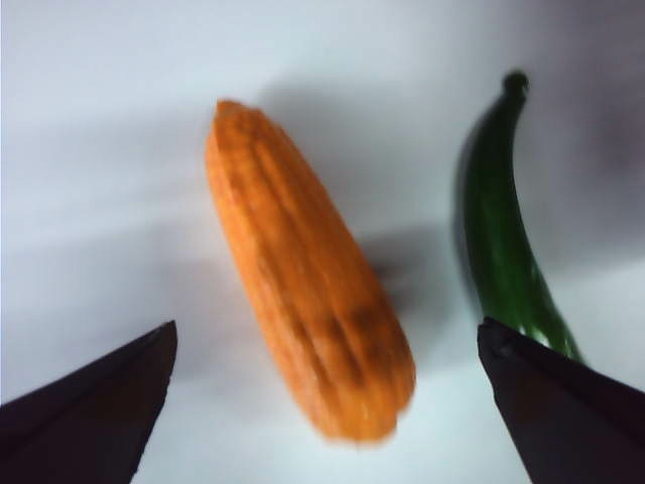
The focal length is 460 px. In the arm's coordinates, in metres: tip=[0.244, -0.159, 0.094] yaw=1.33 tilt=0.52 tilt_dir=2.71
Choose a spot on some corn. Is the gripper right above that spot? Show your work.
Corn: pixel (302, 272)
Spot straight below the gripper: (325, 333)
Gap right in the picture ≈ -0.007 m
Gap up in the picture ≈ 0.020 m
Picture right, in the arm's axes = (cos(yaw), sin(yaw)) = (cos(1.33), sin(1.33)) = (0.238, 0.971)
Picture up, in the arm's axes = (-sin(yaw), cos(yaw)) = (-0.971, 0.238)
Move = gap right · picture right + gap up · picture up = -0.007 · (0.238, 0.971) + 0.020 · (-0.971, 0.238) = (-0.021, -0.002) m
Target = tip + move = (0.244, -0.159) + (-0.021, -0.002) = (0.223, -0.161) m
Length of the move = √((-0.021)² + (-0.002)²) = 0.021 m
Lined up (within 0.02 m)? 0.021 ≥ 0.02, so no
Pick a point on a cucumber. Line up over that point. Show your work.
Cucumber: pixel (504, 232)
Spot straight below the gripper: (325, 333)
Gap right in the picture ≈ 0.079 m
Gap up in the picture ≈ 0.039 m
Picture right, in the arm's axes = (cos(yaw), sin(yaw)) = (cos(1.33), sin(1.33)) = (0.238, 0.971)
Picture up, in the arm's axes = (-sin(yaw), cos(yaw)) = (-0.971, 0.238)
Move = gap right · picture right + gap up · picture up = 0.079 · (0.238, 0.971) + 0.039 · (-0.971, 0.238) = (-0.019, 0.086) m
Target = tip + move = (0.244, -0.159) + (-0.019, 0.086) = (0.225, -0.073) m
Length of the move = √((-0.019)² + 0.086²) = 0.088 m
Already lined up (within 0.02 m)? 0.088 ≥ 0.02, so no
